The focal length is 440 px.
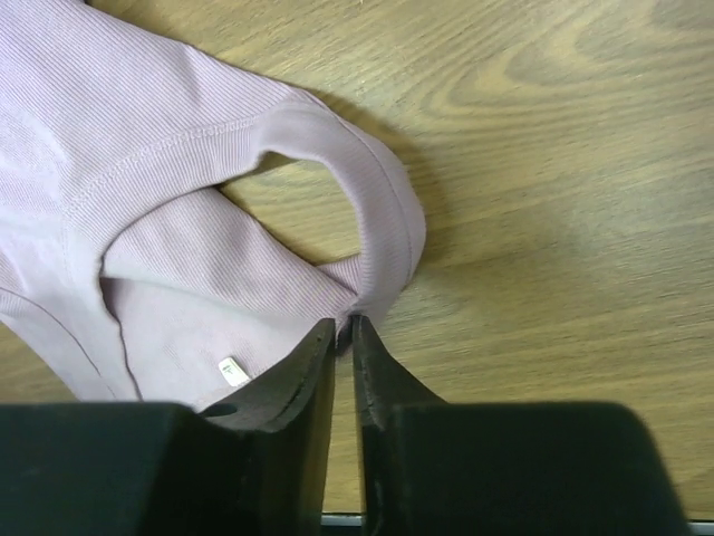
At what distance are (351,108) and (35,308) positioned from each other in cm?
23.6

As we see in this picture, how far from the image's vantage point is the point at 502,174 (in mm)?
158

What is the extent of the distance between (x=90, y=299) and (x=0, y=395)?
0.514 ft

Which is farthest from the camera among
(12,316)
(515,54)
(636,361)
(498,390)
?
(12,316)

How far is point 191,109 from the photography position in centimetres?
18.7

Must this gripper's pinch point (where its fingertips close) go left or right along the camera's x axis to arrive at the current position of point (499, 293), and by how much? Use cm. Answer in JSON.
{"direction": "right", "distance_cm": 6.0}

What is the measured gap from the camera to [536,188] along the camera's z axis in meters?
0.156

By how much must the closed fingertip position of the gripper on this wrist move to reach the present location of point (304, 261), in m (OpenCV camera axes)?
(-0.019, -0.023, 0.045)

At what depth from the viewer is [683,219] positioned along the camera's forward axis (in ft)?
0.473

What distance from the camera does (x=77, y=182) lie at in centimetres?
21.8

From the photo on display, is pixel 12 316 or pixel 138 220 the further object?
pixel 12 316

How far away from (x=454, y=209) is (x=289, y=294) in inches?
3.16

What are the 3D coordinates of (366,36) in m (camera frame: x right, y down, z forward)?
(0.003, -0.084, 0.157)

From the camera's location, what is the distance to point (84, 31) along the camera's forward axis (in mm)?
189

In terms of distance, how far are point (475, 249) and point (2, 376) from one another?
0.343 metres

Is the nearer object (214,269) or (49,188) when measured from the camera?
(214,269)

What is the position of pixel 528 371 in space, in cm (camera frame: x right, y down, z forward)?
(7.0, 4.1, 18.1)

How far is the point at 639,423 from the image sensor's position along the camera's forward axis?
33 millimetres

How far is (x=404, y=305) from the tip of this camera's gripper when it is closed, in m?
0.047

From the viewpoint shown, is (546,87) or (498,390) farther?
(498,390)

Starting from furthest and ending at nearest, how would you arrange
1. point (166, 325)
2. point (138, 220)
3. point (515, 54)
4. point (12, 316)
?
point (12, 316) > point (166, 325) > point (138, 220) > point (515, 54)

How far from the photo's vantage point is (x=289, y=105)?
0.173 metres

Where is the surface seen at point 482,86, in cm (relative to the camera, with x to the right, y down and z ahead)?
(4.2, -6.3, 15.0)

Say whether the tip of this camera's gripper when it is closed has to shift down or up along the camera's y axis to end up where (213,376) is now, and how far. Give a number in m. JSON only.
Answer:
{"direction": "down", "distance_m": 0.038}

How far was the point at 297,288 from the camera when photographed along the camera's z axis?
0.639 feet

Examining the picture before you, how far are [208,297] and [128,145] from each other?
79 mm

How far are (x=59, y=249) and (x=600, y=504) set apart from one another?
28.2cm
